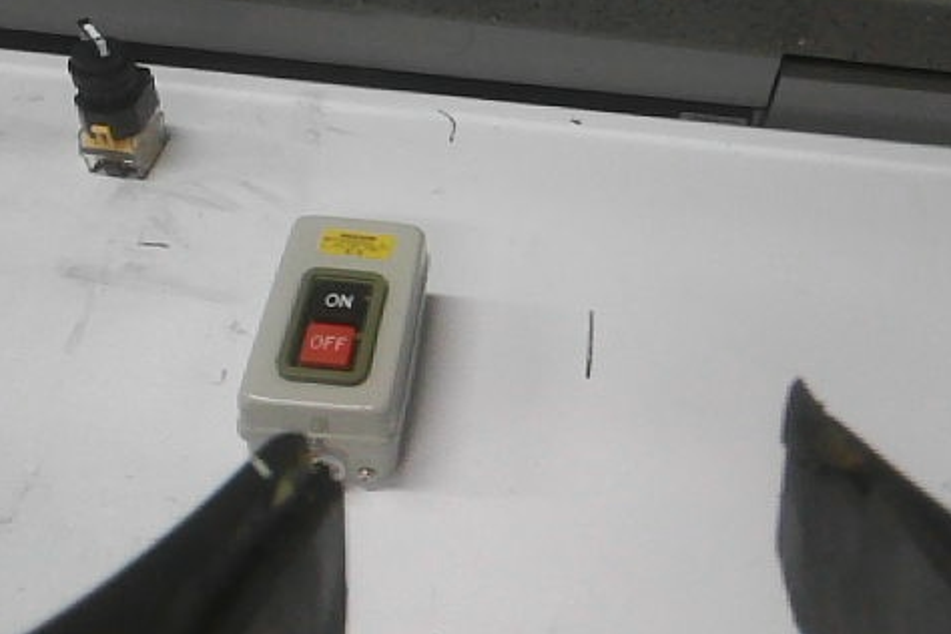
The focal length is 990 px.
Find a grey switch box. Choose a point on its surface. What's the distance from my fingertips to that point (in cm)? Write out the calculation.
Where the fingertips would meet: pixel (561, 498), depth ≈ 11.7 cm
Grey switch box: pixel (334, 350), depth ≈ 36.1 cm
Ahead = object depth - fingertip depth = 36.1 - 11.7 = 24.4 cm
Right of the fingertips ≈ -7.7 cm
Down from the fingertips ≈ 1.3 cm
Distance = √(ahead² + right² + down²) = √(24.4² + (-7.7)² + 1.3²) = 25.6 cm
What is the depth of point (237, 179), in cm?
49.5
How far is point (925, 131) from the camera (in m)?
0.56
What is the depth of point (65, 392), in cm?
40.2
